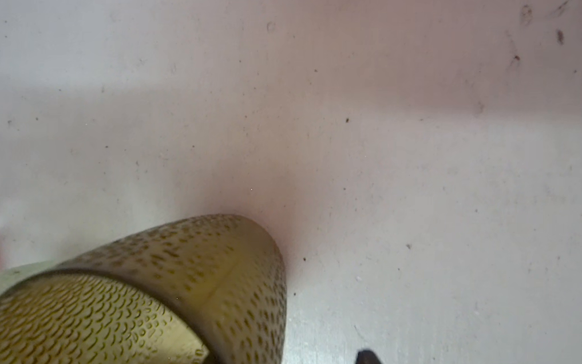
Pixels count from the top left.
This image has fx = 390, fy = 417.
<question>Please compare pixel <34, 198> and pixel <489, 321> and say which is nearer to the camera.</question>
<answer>pixel <489, 321></answer>
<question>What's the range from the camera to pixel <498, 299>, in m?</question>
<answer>0.163 m</answer>
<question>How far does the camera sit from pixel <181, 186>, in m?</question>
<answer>0.180 m</answer>
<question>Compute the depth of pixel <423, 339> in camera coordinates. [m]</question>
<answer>0.172 m</answer>
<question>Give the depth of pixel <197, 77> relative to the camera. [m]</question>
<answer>0.170 m</answer>
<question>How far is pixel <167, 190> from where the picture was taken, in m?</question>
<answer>0.181 m</answer>
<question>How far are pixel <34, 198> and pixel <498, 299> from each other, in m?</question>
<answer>0.222 m</answer>
